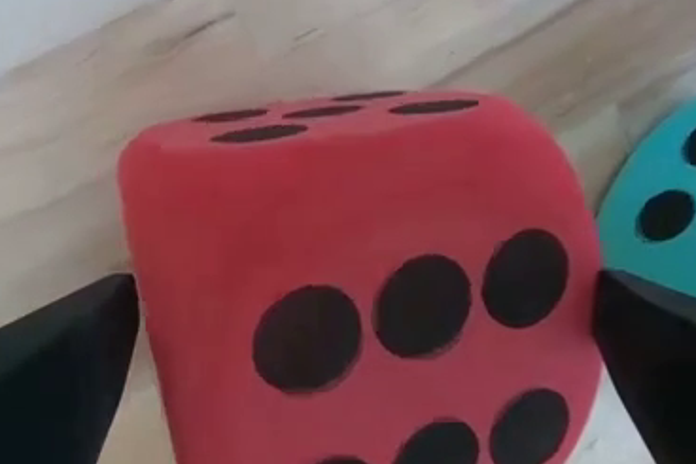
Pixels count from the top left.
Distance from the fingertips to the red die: 20 mm.
